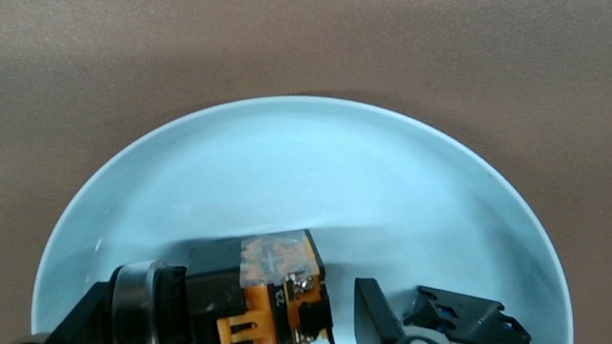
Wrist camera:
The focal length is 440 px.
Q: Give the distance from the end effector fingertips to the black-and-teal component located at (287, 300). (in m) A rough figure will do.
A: about 0.04 metres
